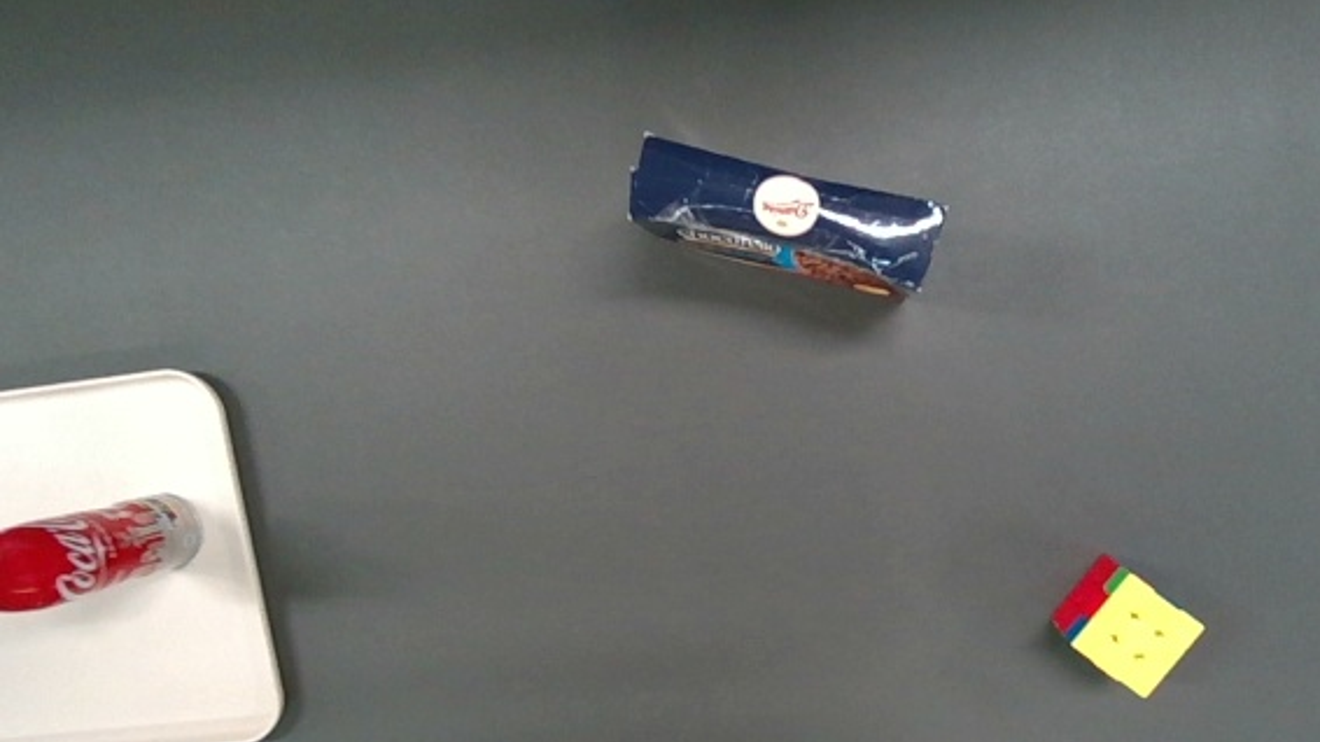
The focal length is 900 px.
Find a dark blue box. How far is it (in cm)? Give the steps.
Location: (787, 215)
Endpoints: (633, 180), (929, 254)
Size in the image = sqrt((929 - 633)**2 + (254 - 180)**2) = 305 px
Real size ~ 15.2 cm
Distance from the camera = focal length * real size / size in the image = 900 * 15.2 / 305 = 44.9 cm
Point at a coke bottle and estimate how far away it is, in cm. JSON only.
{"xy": [94, 554], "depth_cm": 53.5}
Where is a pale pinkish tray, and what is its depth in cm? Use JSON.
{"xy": [141, 668], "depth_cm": 63.6}
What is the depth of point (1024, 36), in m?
0.539
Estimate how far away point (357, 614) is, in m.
0.623
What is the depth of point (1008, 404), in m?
0.571
